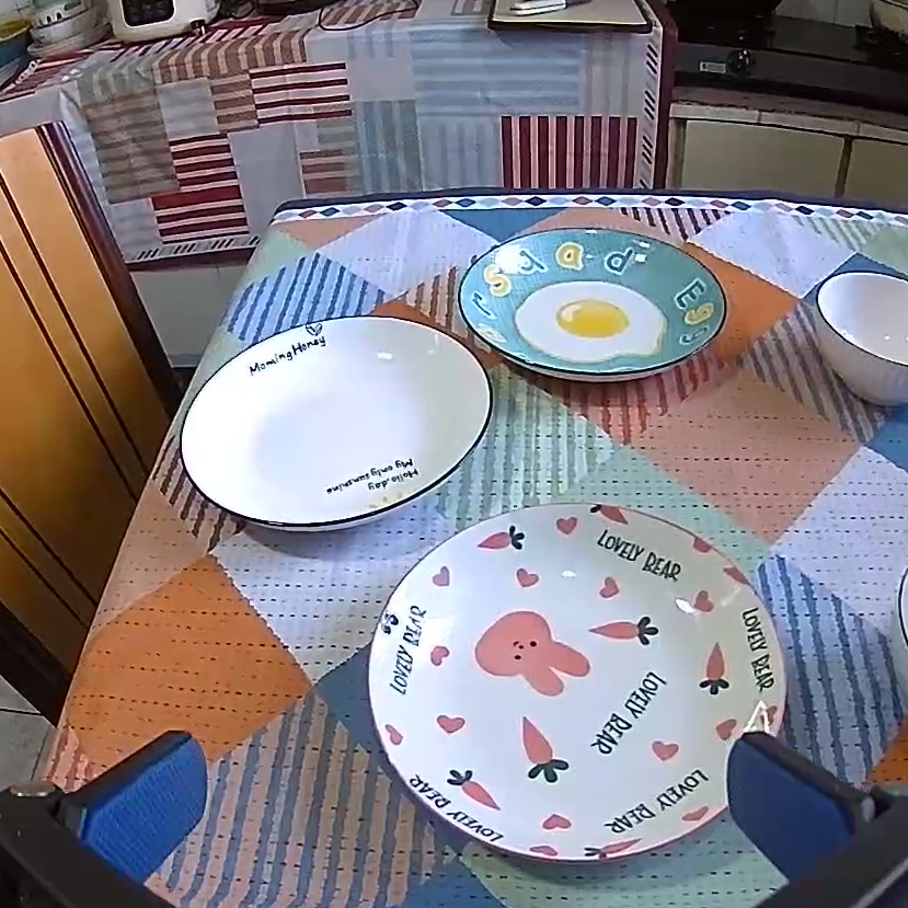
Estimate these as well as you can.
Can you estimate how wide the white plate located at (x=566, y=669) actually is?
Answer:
~7.8 inches
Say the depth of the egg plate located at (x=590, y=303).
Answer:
~24.2 inches
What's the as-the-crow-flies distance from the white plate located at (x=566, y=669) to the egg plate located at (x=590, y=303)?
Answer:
~12.9 inches
